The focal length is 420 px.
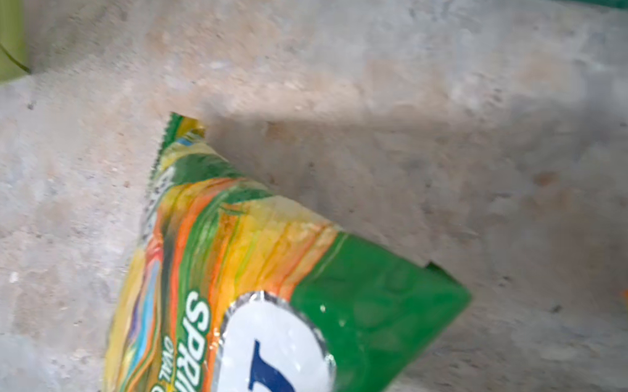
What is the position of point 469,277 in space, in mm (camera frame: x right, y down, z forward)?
(48, 25, 138)

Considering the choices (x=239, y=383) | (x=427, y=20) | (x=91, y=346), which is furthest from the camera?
(x=91, y=346)

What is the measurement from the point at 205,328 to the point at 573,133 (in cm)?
11.5

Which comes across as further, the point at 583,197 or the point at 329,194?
the point at 329,194

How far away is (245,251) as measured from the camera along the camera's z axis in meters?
0.096

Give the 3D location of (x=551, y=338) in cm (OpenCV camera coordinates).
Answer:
(6.8, 3.9, 12.9)

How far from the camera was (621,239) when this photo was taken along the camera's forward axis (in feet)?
0.411

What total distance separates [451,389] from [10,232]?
0.875ft

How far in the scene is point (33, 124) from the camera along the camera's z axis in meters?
0.238

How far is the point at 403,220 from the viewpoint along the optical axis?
14.7 cm

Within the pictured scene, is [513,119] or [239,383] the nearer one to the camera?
[239,383]

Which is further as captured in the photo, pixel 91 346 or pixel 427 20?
pixel 91 346

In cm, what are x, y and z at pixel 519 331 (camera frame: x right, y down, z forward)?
(6.0, 3.9, 13.2)

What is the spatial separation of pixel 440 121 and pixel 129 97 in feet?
0.492

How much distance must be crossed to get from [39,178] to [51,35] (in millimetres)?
80

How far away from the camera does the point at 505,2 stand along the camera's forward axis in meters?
0.141

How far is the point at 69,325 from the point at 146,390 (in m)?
0.134

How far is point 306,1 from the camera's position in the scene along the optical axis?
168 mm

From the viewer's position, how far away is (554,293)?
0.425 feet

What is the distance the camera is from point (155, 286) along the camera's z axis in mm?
126

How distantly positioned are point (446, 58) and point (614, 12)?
4.2 centimetres

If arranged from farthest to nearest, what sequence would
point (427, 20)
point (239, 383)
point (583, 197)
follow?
point (427, 20) > point (583, 197) > point (239, 383)

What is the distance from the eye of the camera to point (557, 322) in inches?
5.06
